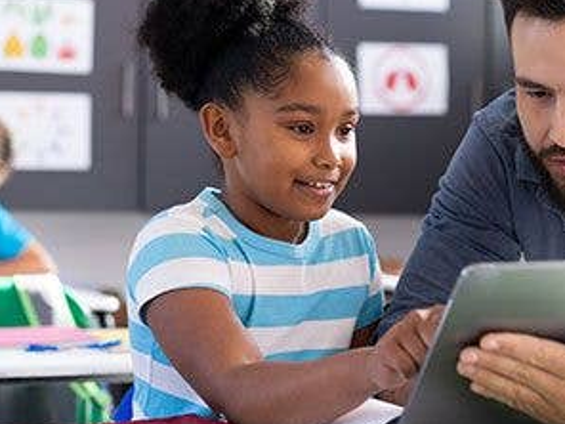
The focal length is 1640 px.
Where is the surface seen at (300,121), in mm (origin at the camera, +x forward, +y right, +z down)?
(1849, 20, -102)

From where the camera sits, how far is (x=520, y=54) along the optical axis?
1.78m

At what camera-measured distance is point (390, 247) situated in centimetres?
639

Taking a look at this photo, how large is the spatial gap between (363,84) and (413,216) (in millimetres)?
591

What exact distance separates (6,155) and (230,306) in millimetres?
3470

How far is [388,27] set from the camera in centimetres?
601

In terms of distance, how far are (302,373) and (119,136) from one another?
434 cm

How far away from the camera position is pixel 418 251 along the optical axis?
1.97 m

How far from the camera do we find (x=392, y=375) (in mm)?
1416

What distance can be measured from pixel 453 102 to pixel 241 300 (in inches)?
175

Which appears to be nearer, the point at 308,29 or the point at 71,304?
the point at 308,29

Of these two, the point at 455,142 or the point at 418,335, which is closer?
the point at 418,335

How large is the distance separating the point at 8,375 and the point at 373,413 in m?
1.07

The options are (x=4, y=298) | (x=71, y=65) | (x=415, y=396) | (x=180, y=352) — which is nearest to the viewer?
(x=415, y=396)

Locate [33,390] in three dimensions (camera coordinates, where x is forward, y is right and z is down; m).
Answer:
(3.53, -0.53, 0.38)

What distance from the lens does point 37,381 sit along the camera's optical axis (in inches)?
99.1

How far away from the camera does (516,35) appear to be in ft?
5.95

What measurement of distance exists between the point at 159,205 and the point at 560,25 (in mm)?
4167

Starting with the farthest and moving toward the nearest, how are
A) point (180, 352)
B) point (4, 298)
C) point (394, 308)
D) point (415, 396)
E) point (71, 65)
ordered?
point (71, 65) > point (4, 298) > point (394, 308) > point (180, 352) > point (415, 396)

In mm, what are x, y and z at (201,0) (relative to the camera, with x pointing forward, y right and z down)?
(1919, -94, -246)

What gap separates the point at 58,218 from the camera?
6.03 metres

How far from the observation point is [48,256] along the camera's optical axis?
18.0 ft

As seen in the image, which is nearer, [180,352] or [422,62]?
[180,352]
